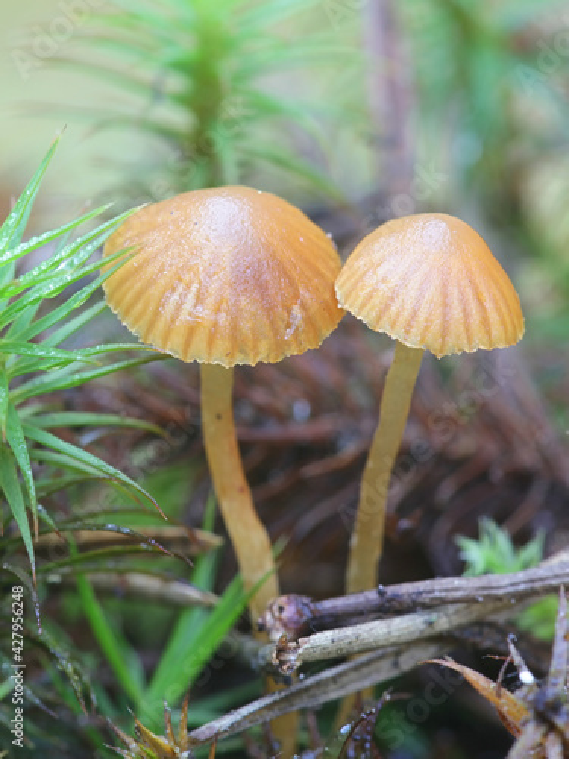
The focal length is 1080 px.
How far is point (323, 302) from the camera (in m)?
0.067
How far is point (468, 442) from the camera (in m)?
0.091
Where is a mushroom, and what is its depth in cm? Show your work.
Pixel: (226, 318)
Opposite edges: (214, 190), (257, 618)
Size in the image = sqrt((257 - 214)^2 + (618 - 190)^2) = 430 px
Actual size: about 2.6 cm
Depth = focal length * actual size / size in the image = 1080 * 2.6 / 430 = 6.5 cm
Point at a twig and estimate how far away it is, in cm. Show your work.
Pixel: (317, 689)
Opposite edges: (190, 738), (442, 644)
Size in the image = sqrt((442 - 190)^2 + (738 - 644)^2) = 269 px
Actual size: about 1.7 cm
Depth = focal length * actual size / size in the image = 1080 * 1.7 / 269 = 6.8 cm
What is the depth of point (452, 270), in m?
0.065
